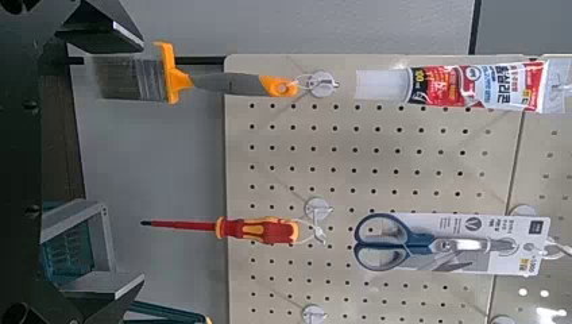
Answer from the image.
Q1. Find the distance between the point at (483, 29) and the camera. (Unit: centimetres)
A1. 43.8 cm.

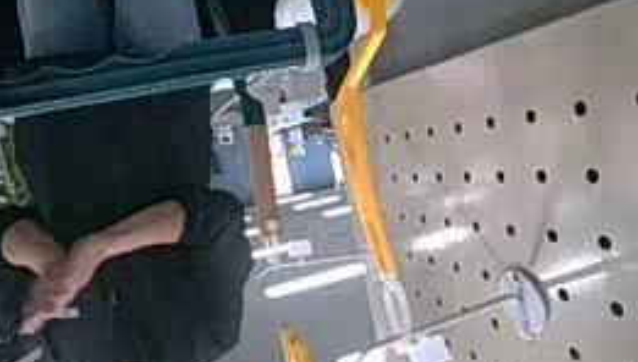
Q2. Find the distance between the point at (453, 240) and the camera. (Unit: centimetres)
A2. 33.5 cm.

